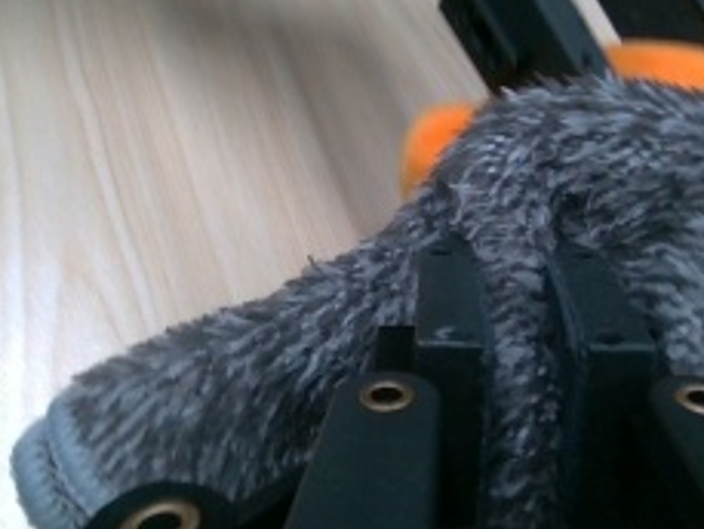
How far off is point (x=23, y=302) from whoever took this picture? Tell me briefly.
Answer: The camera is separated from point (x=23, y=302) by 7.2 inches.
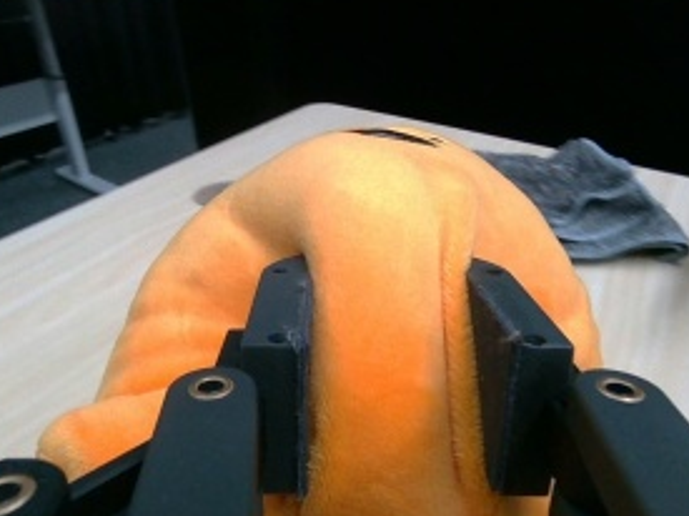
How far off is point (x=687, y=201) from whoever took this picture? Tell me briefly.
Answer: The camera is separated from point (x=687, y=201) by 17.1 inches.
